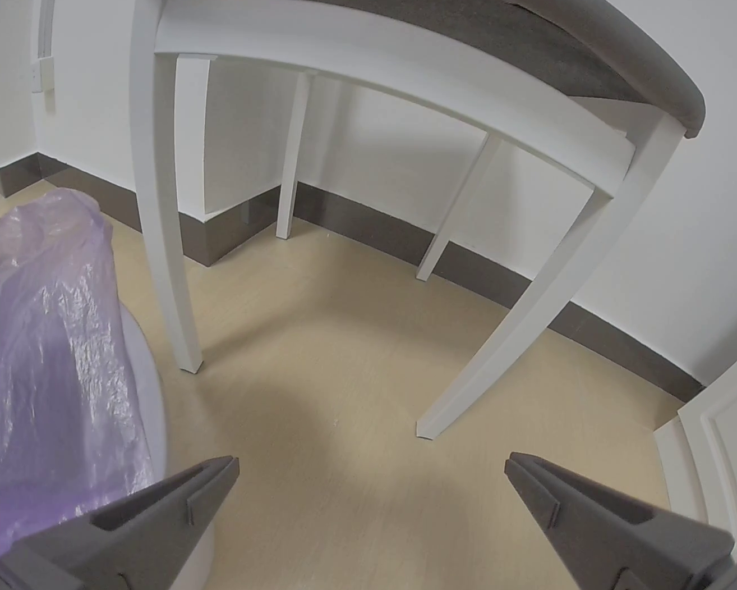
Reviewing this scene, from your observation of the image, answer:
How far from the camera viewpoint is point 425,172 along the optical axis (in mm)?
572

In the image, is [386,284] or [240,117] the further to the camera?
[386,284]

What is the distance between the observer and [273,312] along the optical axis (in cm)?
46.5

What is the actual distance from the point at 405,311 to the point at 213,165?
1.398 feet

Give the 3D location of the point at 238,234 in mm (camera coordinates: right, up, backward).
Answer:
(-263, 124, -555)

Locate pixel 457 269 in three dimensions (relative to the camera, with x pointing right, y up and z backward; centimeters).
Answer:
(20.7, 6.0, -66.3)

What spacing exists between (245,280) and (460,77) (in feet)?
1.539

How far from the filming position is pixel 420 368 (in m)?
0.463

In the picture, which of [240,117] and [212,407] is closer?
[212,407]

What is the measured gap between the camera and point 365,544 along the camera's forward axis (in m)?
0.251

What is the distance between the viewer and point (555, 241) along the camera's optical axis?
1.826ft

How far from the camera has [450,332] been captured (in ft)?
1.808

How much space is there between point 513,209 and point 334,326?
0.432m

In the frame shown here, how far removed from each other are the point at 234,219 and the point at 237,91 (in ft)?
0.755

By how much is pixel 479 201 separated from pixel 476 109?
46.9 centimetres

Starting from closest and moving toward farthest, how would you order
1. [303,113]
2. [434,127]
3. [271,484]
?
[271,484], [303,113], [434,127]

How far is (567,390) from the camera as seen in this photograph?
0.514 meters

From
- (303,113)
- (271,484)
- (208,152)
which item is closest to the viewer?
(271,484)

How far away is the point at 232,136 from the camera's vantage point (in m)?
0.423

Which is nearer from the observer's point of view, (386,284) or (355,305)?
(355,305)

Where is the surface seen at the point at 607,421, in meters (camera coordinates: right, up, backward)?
(0.512, -0.261, -0.474)

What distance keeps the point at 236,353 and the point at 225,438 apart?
0.126 metres

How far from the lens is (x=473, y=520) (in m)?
0.292
